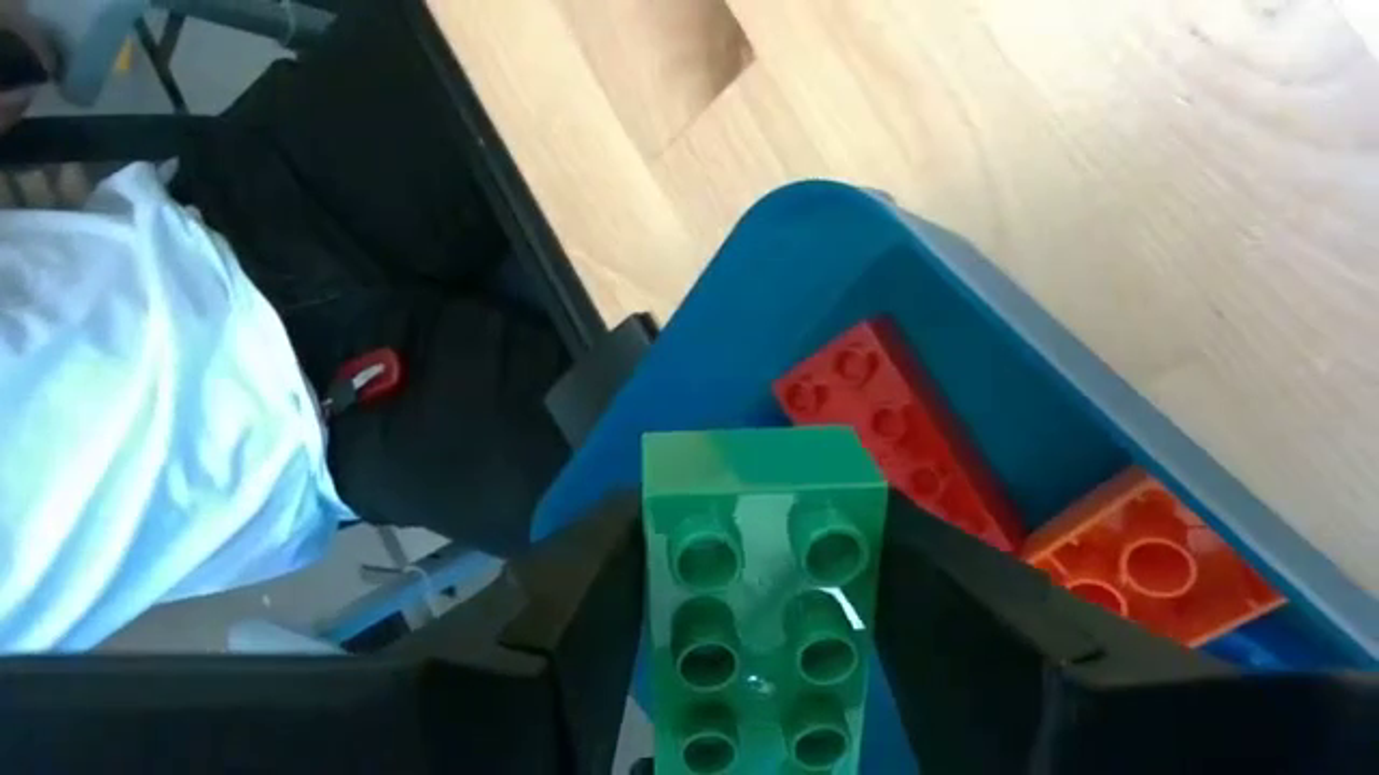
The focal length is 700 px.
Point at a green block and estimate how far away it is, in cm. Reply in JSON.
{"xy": [763, 498], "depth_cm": 8.9}
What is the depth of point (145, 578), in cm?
50.6
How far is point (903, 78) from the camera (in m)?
0.168
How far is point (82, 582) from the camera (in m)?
0.472
